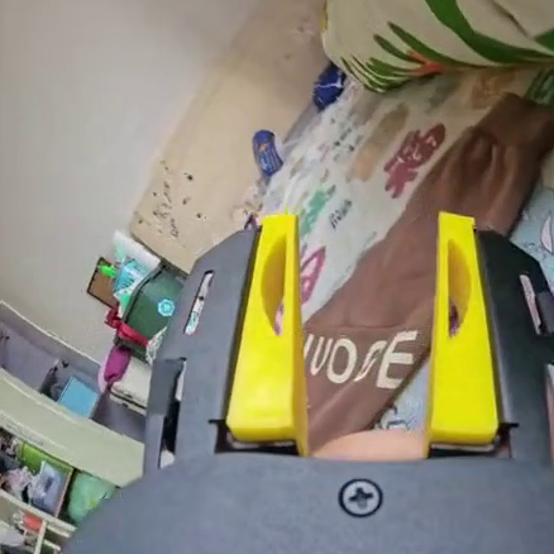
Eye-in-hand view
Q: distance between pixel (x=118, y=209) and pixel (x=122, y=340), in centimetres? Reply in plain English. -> The segment joining pixel (x=118, y=209) and pixel (x=122, y=340) has a length of 109.3 centimetres.
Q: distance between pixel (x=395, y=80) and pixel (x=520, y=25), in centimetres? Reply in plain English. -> The segment joining pixel (x=395, y=80) and pixel (x=520, y=25) has a length of 60.7 centimetres.
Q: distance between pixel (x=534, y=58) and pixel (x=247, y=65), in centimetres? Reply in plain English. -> The segment joining pixel (x=534, y=58) and pixel (x=247, y=65) has a length of 250.0 centimetres.
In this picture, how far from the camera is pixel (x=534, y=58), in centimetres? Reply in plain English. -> Seen from the camera, pixel (x=534, y=58) lies at a depth of 28.7 centimetres.
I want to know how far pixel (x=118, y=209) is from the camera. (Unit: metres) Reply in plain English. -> The range from the camera to pixel (x=118, y=209) is 2.927 metres.
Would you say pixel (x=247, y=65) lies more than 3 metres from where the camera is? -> no
